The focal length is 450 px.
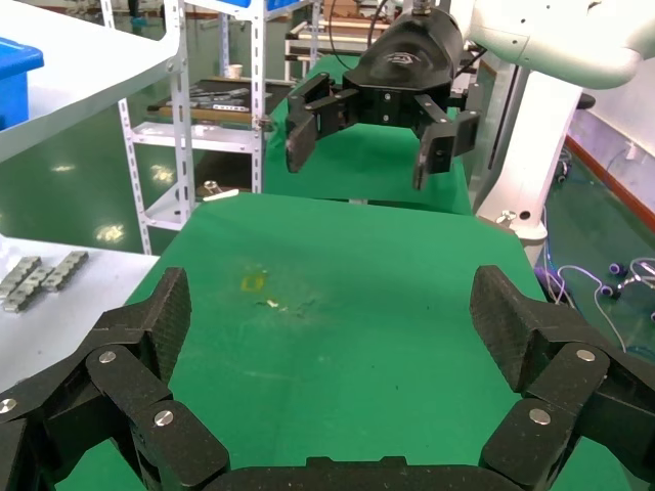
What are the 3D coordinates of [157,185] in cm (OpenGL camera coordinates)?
(-97.0, 34.0, -246.9)

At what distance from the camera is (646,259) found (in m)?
2.226

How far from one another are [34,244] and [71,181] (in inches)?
73.71

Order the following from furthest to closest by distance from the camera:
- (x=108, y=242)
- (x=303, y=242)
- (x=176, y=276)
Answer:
(x=108, y=242)
(x=303, y=242)
(x=176, y=276)

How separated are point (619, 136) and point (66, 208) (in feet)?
11.137

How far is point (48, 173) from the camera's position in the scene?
259.0cm

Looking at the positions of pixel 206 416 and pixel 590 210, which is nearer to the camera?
pixel 206 416

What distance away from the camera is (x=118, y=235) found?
2076mm

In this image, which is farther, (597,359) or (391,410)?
(391,410)

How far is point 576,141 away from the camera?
3.498 meters

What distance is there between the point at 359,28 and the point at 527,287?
2158 mm

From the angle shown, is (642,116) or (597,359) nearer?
(597,359)

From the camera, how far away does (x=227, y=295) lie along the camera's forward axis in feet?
2.041

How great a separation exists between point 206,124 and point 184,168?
83.4 cm

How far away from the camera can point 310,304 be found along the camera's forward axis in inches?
24.45

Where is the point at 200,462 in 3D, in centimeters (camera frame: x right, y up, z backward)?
(-2.2, -3.8, -7.5)

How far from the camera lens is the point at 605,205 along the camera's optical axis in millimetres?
2866

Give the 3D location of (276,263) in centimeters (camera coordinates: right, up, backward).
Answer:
(-8.1, -2.8, -70.1)

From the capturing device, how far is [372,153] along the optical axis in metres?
1.383

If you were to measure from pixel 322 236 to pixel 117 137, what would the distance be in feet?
9.541

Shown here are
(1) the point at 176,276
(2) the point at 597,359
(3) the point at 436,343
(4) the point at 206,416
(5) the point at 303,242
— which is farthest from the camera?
(5) the point at 303,242

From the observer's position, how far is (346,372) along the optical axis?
0.522 metres

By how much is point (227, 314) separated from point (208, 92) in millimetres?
1313
